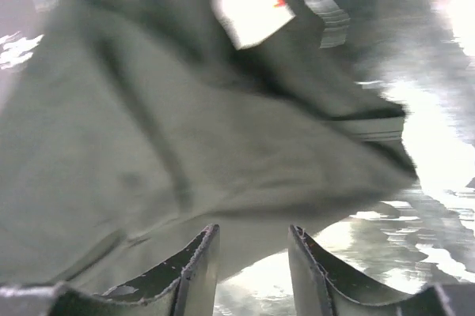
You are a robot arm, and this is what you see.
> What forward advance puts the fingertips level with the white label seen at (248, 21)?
Around 4 in
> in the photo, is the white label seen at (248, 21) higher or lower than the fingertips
Higher
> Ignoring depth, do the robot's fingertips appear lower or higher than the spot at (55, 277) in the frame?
Higher
